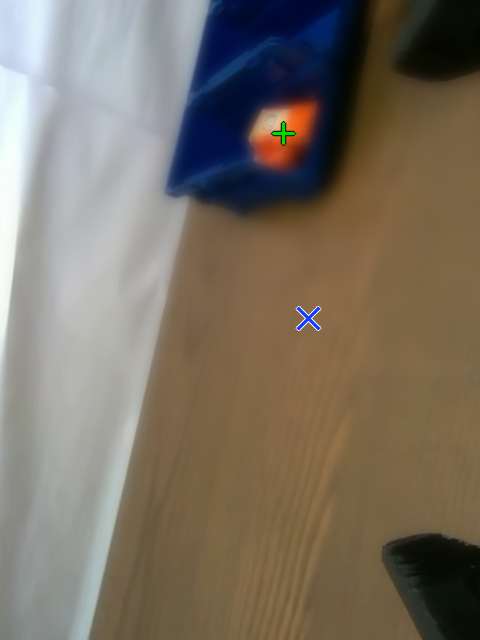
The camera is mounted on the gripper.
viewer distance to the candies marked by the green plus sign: 382 mm
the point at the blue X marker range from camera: 379 mm
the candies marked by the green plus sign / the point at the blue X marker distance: 152 mm
